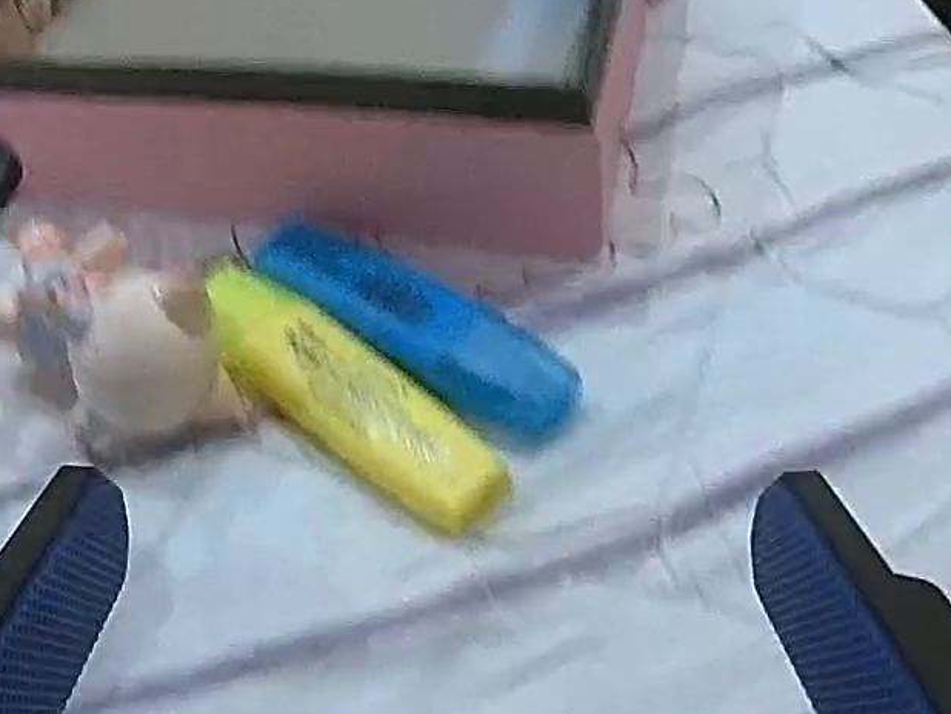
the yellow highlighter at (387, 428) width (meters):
0.026
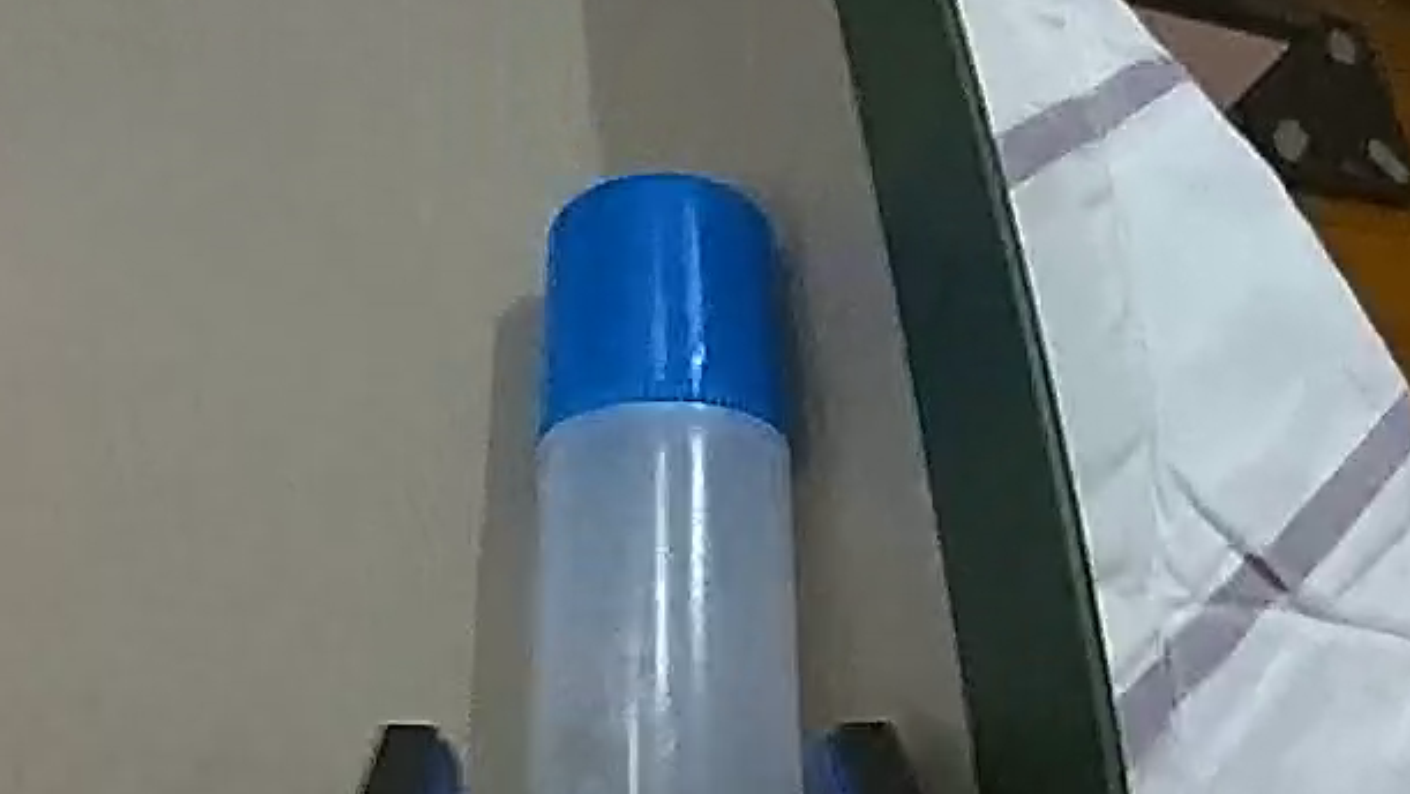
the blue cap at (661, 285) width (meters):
0.023
